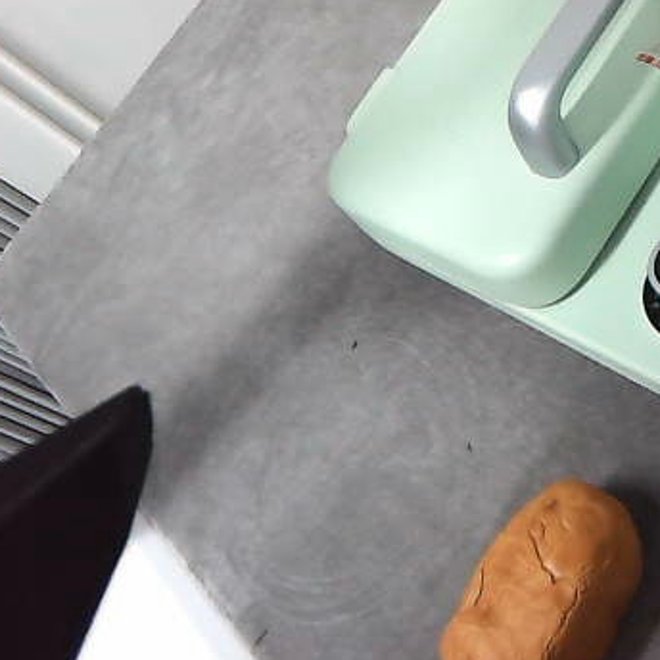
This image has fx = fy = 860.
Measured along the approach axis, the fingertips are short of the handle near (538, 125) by 23 cm.
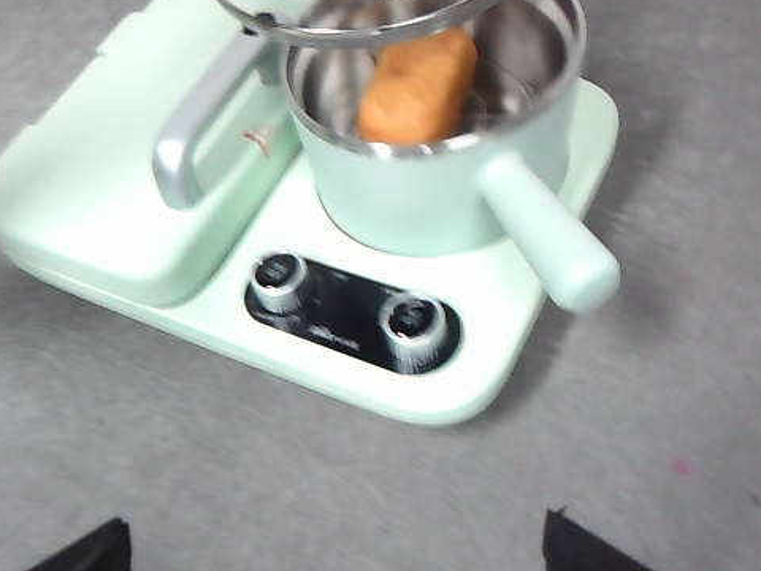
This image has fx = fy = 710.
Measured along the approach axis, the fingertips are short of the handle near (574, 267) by 20 cm.
